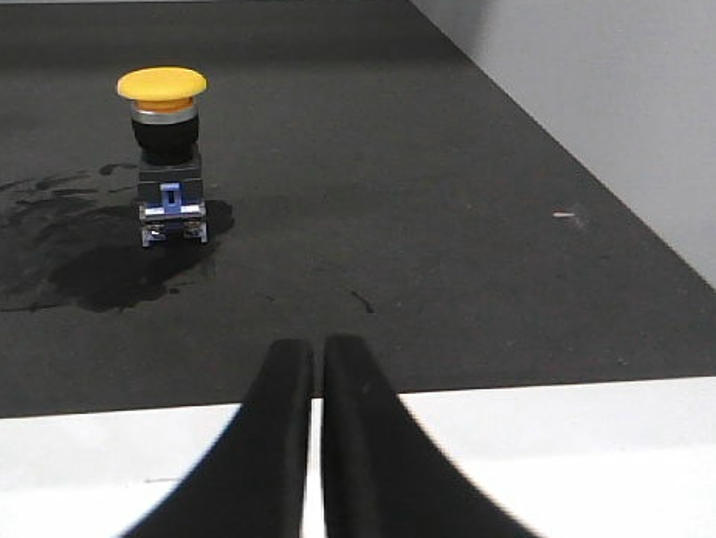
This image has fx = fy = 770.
What's the depth to the point at <642, 81> in centimetres?
roughly 37.6 centimeters
Does the point at <558, 371> appear deeper in the image than the yellow-capped switch near <163, 158>? Answer yes or no.
no
Give the depth of the point at <385, 75> relative to the camera. I need it in centimetres.
roughly 60.0 centimeters
